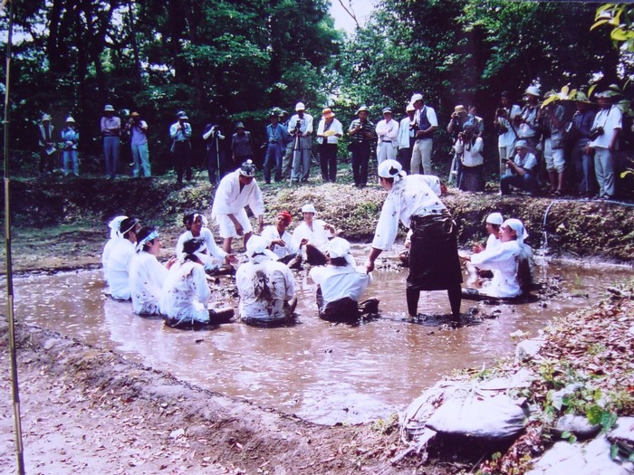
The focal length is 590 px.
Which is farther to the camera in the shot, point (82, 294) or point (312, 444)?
point (82, 294)

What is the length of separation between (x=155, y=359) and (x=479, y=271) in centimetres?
585

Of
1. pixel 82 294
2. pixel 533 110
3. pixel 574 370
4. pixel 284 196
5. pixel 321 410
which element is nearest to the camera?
pixel 574 370

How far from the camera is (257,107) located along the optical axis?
2161 cm

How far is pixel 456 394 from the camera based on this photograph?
3732 millimetres

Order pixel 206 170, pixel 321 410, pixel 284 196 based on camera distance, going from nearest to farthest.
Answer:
pixel 321 410, pixel 284 196, pixel 206 170

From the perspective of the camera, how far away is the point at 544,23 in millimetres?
14125

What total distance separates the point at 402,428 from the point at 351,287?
3.72 m

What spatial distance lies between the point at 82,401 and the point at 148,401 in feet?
2.57

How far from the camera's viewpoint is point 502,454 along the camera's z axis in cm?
331

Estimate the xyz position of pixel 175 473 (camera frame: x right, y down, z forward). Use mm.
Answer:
(-990, 1651, 4133)

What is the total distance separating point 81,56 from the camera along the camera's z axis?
72.0ft

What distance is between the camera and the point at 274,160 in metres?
17.5

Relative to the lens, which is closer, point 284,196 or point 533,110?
point 533,110

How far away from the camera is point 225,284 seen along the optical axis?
33.1 feet

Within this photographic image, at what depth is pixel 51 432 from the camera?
4914mm

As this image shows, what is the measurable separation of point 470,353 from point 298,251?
561 cm

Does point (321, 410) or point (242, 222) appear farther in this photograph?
point (242, 222)

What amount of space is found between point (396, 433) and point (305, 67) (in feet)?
65.2

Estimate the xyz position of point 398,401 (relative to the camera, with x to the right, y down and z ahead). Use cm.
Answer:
(69, 137, 495)

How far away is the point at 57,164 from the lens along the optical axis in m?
19.8

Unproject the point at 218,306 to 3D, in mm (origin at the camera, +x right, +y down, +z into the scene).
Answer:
(-1430, 1002, 8609)

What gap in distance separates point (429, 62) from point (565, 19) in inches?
186
